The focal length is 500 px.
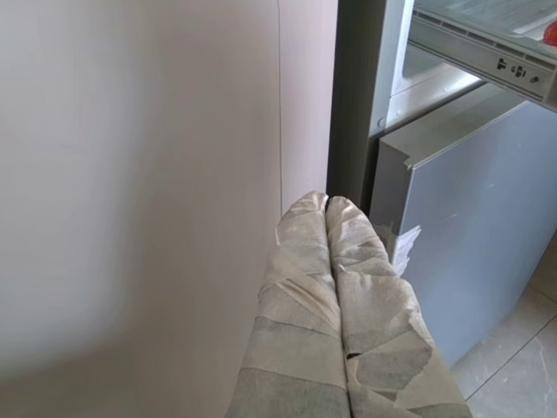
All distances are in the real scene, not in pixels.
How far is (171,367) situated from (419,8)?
470 mm

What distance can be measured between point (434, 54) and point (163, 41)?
0.30m

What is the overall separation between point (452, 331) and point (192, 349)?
602 mm

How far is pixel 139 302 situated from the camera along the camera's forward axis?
0.47 m

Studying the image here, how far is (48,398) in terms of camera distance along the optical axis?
0.46m

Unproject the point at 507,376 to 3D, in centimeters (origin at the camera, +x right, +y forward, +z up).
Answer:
(56.7, 120.9, -41.4)

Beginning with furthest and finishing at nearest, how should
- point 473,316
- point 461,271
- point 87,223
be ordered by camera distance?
point 473,316 → point 461,271 → point 87,223

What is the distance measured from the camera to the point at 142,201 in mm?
410

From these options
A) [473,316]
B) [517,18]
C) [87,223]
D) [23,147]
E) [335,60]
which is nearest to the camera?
[23,147]

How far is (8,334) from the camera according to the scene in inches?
15.35

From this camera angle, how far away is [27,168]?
12.98 inches

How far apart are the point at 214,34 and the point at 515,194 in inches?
22.71

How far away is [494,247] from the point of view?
842 millimetres

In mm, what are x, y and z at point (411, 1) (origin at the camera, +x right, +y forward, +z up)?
(123, 475, 192)

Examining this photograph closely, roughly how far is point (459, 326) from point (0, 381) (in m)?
0.84

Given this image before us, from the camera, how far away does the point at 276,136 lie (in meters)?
0.47

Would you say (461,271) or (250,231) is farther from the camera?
(461,271)

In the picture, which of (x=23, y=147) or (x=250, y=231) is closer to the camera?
(x=23, y=147)

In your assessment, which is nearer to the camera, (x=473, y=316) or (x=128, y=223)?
(x=128, y=223)

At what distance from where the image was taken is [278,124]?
0.47m

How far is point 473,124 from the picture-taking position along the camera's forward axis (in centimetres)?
56.7

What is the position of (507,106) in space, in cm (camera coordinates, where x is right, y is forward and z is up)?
(27.0, 59.6, 12.1)

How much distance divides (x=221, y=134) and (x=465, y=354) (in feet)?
3.30
